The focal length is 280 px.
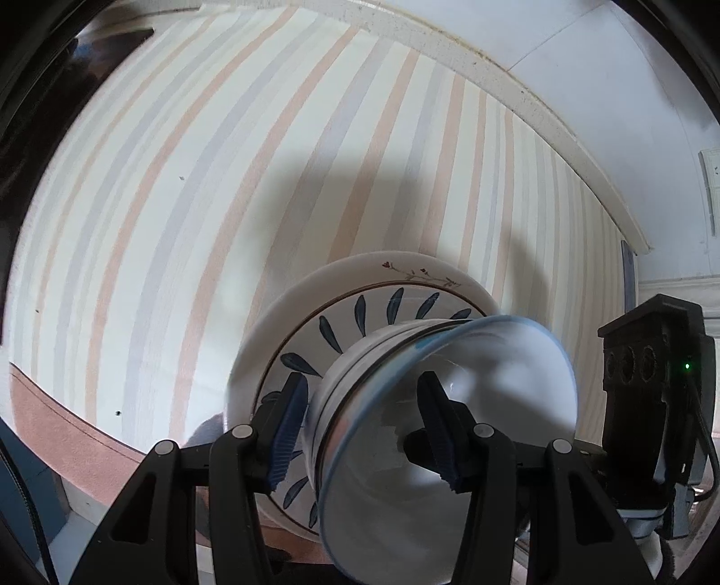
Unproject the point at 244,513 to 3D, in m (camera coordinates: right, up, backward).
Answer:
(-0.026, -0.045, -0.043)

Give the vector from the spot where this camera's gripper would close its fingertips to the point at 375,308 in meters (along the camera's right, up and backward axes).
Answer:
(0.008, 0.033, -0.019)

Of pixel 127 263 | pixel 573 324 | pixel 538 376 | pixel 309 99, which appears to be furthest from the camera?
pixel 573 324

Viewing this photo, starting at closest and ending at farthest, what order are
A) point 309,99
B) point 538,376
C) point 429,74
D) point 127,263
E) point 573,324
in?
point 538,376
point 127,263
point 309,99
point 429,74
point 573,324

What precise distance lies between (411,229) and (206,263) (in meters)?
0.148

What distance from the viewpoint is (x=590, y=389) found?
0.294m

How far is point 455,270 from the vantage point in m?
0.168

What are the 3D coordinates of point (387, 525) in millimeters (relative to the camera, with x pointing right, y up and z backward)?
(12, -102, -96)

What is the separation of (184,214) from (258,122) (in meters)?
0.090

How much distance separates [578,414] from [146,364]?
493 mm

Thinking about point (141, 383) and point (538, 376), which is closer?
point (538, 376)

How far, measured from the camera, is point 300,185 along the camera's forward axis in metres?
0.176

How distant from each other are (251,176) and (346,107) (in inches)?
4.06

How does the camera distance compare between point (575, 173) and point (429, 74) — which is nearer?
point (429, 74)

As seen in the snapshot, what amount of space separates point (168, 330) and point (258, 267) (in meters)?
0.075

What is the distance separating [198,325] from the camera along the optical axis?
0.502 ft

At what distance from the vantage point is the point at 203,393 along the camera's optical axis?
151mm

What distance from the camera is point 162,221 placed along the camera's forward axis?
0.145m

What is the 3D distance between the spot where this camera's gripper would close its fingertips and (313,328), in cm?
3.3

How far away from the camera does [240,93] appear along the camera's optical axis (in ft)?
0.529

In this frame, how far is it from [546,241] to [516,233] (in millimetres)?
60

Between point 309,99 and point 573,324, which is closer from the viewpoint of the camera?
point 309,99

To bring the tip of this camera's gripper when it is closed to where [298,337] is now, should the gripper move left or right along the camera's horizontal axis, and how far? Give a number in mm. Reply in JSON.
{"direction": "left", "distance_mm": 31}

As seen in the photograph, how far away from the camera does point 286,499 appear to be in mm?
124

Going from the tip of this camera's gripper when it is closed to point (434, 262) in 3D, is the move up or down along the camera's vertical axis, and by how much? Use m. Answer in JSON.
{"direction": "up", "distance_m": 0.060}

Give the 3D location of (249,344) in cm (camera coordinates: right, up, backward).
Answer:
(-5.4, -1.9, -12.3)

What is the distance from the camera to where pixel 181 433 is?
144 millimetres
